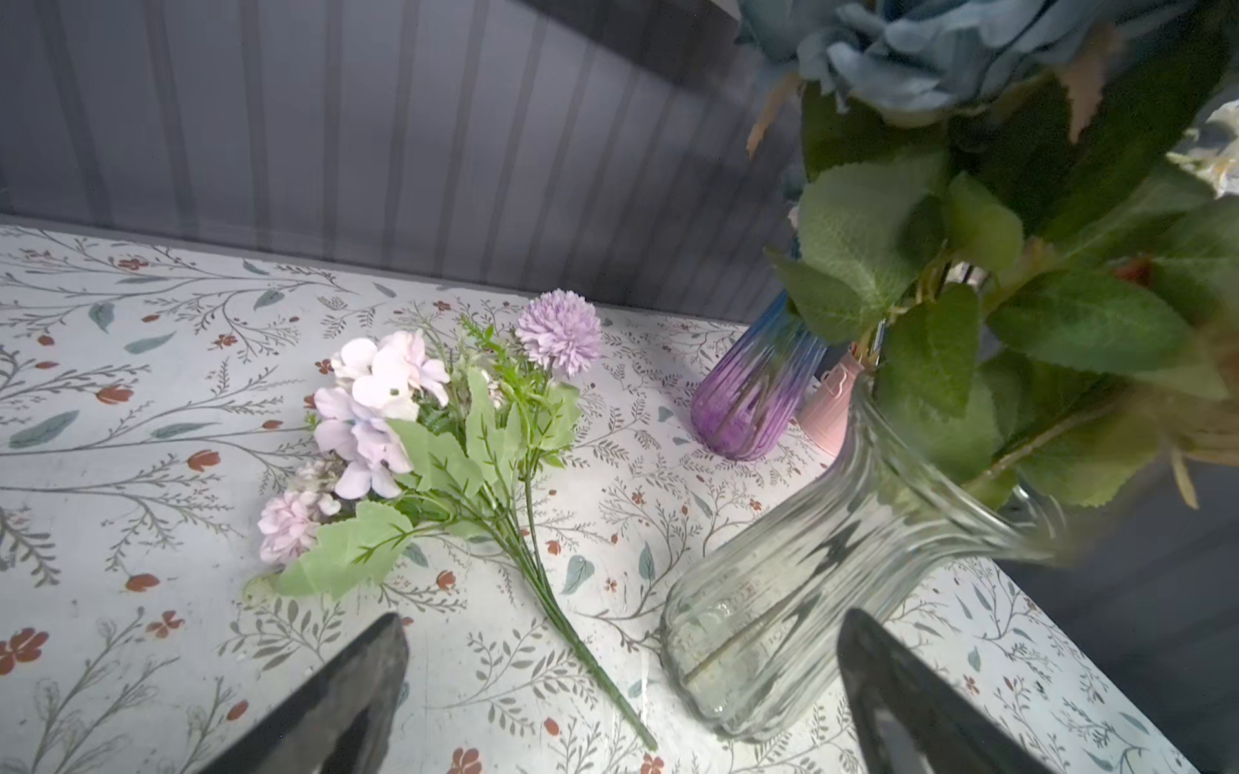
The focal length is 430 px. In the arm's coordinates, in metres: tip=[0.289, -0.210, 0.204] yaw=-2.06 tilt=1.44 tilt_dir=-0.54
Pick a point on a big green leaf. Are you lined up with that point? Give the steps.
Big green leaf: at (359, 546)
Where the gripper would land if lowered vertically: below the image
Offset right in the image: about -0.090 m
Offset up in the image: about 0.098 m
Image right, in the arm's axes = (cos(yaw), sin(yaw)) = (cos(-2.06), sin(-2.06)) = (-0.470, -0.883)
Image up, in the arm's axes = (-sin(yaw), cos(yaw)) = (0.883, -0.470)
Move = offset right * image right + offset up * image up = -0.090 * (-0.470, -0.883) + 0.098 * (0.883, -0.470) = (0.129, 0.033) m
New position = tip + move = (0.289, -0.210) + (0.129, 0.033) = (0.418, -0.177) m
Distance to move = sqrt(0.129^2 + 0.033^2) = 0.133 m
Lined up (within 0.02 m)? 0.133 >= 0.02, so no
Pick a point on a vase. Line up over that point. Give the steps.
Vase: at (858, 536)
Where the gripper would land if lowered vertically: below the image
Offset right in the image: about 0.132 m
Offset up in the image: about 0.080 m
Image right, in the arm's axes = (cos(yaw), sin(yaw)) = (cos(-2.06), sin(-2.06)) = (-0.470, -0.883)
Image up, in the arm's axes = (-sin(yaw), cos(yaw)) = (0.883, -0.470)
Move = offset right * image right + offset up * image up = 0.132 * (-0.470, -0.883) + 0.080 * (0.883, -0.470) = (0.009, -0.154) m
New position = tip + move = (0.289, -0.210) + (0.009, -0.154) = (0.298, -0.364) m
Distance to move = sqrt(0.009^2 + (-0.154)^2) = 0.154 m
Lined up already (within 0.02 m)? 0.154 >= 0.02, so no
